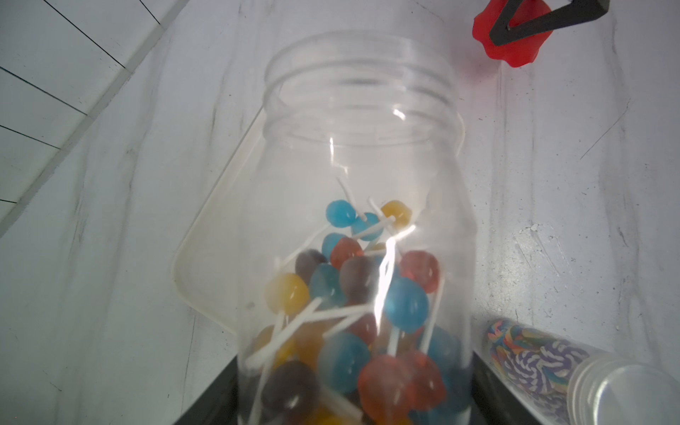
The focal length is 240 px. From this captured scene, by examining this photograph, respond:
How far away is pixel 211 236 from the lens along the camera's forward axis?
0.255 meters

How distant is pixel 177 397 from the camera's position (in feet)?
0.759

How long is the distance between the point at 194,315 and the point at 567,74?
492mm

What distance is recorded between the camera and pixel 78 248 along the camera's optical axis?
0.850 feet

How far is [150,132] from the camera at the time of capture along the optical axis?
282 mm

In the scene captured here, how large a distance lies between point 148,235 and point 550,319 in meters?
0.428

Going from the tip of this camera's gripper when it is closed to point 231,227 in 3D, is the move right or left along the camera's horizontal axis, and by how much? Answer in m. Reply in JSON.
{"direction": "left", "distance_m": 0.129}

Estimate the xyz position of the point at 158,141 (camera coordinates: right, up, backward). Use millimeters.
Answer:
(-227, 79, -279)

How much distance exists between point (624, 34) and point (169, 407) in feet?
2.111

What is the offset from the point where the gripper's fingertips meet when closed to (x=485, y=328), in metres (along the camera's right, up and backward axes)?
(0.132, -0.057, -0.143)

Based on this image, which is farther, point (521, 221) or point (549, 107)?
point (549, 107)

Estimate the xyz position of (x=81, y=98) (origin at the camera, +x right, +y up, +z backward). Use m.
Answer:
(-0.338, 0.134, -0.298)

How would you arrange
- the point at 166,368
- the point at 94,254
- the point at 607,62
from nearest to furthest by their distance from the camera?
the point at 166,368 → the point at 94,254 → the point at 607,62

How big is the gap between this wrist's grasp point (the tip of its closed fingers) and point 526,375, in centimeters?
16.4

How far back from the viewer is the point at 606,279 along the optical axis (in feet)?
0.801

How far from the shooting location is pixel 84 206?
0.268 meters

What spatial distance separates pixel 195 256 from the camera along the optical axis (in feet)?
0.825

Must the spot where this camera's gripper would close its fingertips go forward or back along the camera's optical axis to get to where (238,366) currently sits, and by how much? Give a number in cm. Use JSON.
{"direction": "back", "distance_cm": 2.2}

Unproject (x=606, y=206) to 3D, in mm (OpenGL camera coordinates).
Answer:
(274, 7, -257)

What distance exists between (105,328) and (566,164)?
0.518 meters

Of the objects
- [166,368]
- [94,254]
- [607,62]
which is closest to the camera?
[166,368]

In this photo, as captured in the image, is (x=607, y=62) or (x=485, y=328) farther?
(x=607, y=62)

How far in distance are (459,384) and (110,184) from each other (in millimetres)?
375

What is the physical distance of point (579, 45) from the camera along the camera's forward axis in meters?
0.293

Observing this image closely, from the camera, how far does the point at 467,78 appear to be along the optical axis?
0.287 metres

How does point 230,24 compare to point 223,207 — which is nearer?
point 223,207

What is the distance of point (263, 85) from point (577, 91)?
0.373 m
